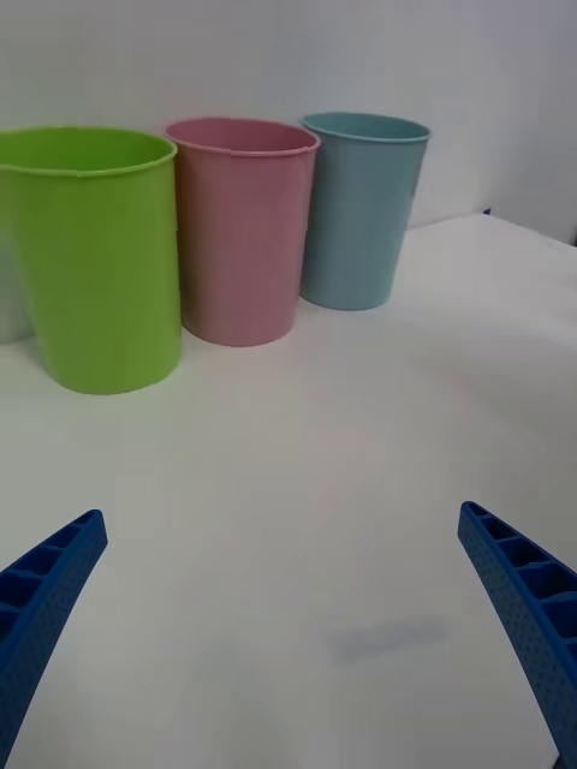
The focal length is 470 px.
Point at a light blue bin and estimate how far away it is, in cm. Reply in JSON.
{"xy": [362, 208], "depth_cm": 57.7}
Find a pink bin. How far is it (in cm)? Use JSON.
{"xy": [242, 228], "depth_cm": 48.4}
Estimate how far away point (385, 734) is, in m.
0.274
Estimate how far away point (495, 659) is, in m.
0.312
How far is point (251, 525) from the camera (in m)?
0.380
